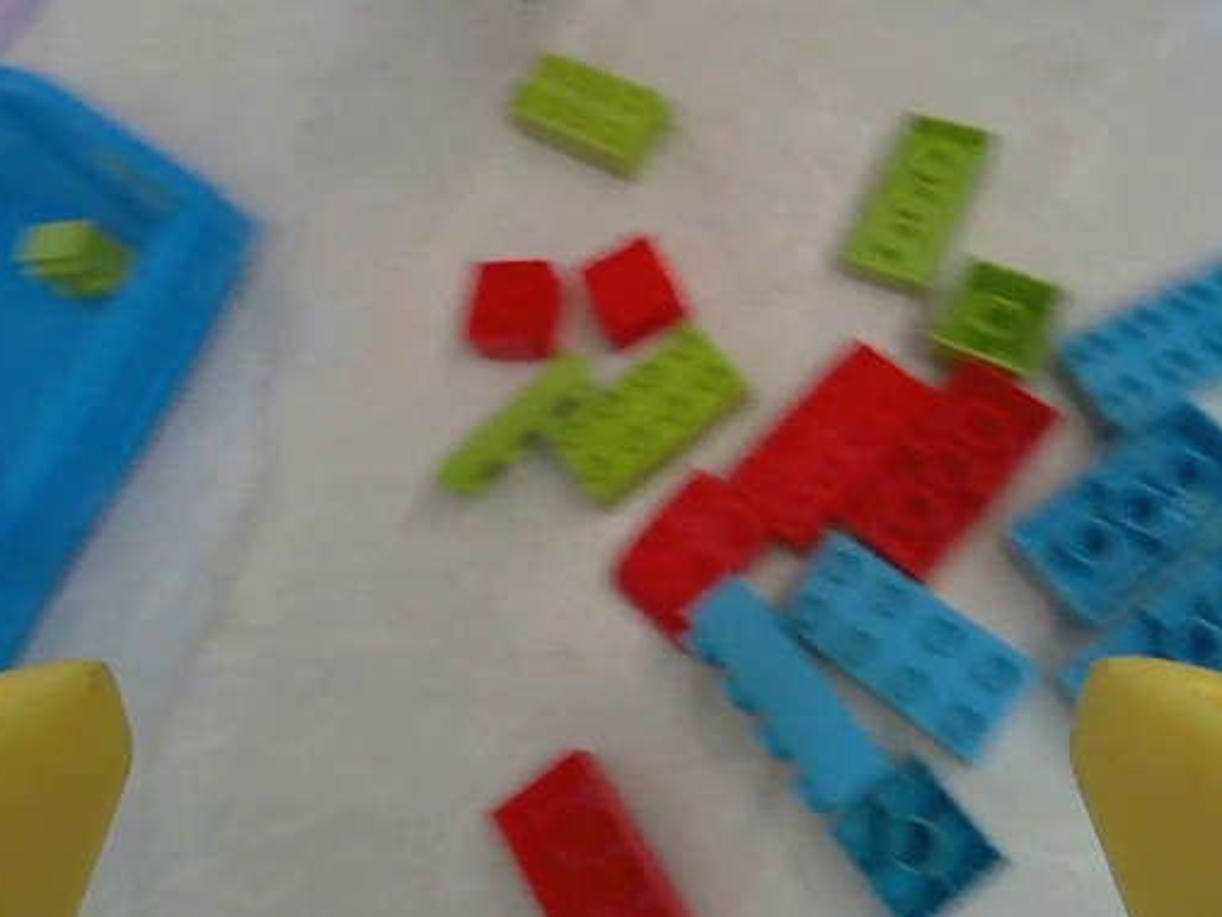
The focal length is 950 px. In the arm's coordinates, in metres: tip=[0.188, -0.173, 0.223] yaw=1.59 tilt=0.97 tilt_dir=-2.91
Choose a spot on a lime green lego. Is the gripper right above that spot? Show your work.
Lime green lego: pixel (898, 240)
Going straight down, the gripper lands at: (802, 797)
Error right in the picture ≈ 0.049 m
Error up in the picture ≈ 0.174 m
Picture right, in the arm's axes = (cos(yaw), sin(yaw)) = (cos(1.59), sin(1.59)) = (-0.019, 1.000)
Picture up, in the arm's axes = (-sin(yaw), cos(yaw)) = (-1.000, -0.019)
Move = error right · picture right + error up · picture up = 0.049 · (-0.019, 1.000) + 0.174 · (-1.000, -0.019) = (-0.175, 0.046) m
Goal = tip + move = (0.188, -0.173) + (-0.175, 0.046) = (0.013, -0.127) m
Length of the move = √((-0.175)² + 0.046²) = 0.181 m
Lined up (within 0.02 m)? 0.181 ≥ 0.02, so no
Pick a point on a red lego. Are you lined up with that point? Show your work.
Red lego: pixel (591, 869)
Going straight down, the gripper lands at: (802, 797)
Error right in the picture ≈ -0.059 m
Error up in the picture ≈ -0.017 m
Picture right, in the arm's axes = (cos(yaw), sin(yaw)) = (cos(1.59), sin(1.59)) = (-0.019, 1.000)
Picture up, in the arm's axes = (-sin(yaw), cos(yaw)) = (-1.000, -0.019)
Move = error right · picture right + error up · picture up = -0.059 · (-0.019, 1.000) + (-0.017) · (-1.000, -0.019) = (0.018, -0.059) m
Goal = tip + move = (0.188, -0.173) + (0.018, -0.059) = (0.206, -0.232) m
Length of the move = √(0.018² + (-0.059)²) = 0.062 m
Lined up (within 0.02 m)? 0.062 ≥ 0.02, so no
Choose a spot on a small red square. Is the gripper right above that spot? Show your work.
Small red square: pixel (630, 286)
Going straight down, the gripper lands at: (802, 797)
Error right in the picture ≈ -0.043 m
Error up in the picture ≈ 0.166 m
Picture right, in the arm's axes = (cos(yaw), sin(yaw)) = (cos(1.59), sin(1.59)) = (-0.019, 1.000)
Picture up, in the arm's axes = (-sin(yaw), cos(yaw)) = (-1.000, -0.019)
Move = error right · picture right + error up · picture up = -0.043 · (-0.019, 1.000) + 0.166 · (-1.000, -0.019) = (-0.165, -0.046) m
Goal = tip + move = (0.188, -0.173) + (-0.165, -0.046) = (0.023, -0.219) m
Length of the move = √((-0.165)² + (-0.046)²) = 0.171 m
Lined up (within 0.02 m)? 0.171 ≥ 0.02, so no
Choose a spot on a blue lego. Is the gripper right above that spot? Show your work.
Blue lego: pixel (952, 676)
Going straight down, the gripper lands at: (802, 797)
Error right in the picture ≈ 0.043 m
Error up in the picture ≈ 0.029 m
Picture right, in the arm's axes = (cos(yaw), sin(yaw)) = (cos(1.59), sin(1.59)) = (-0.019, 1.000)
Picture up, in the arm's axes = (-sin(yaw), cos(yaw)) = (-1.000, -0.019)
Move = error right · picture right + error up · picture up = 0.043 · (-0.019, 1.000) + 0.029 · (-1.000, -0.019) = (-0.030, 0.042) m
Goal = tip + move = (0.188, -0.173) + (-0.030, 0.042) = (0.158, -0.131) m
Length of the move = √((-0.030)² + 0.042²) = 0.052 m
Lined up (within 0.02 m)? 0.052 ≥ 0.02, so no
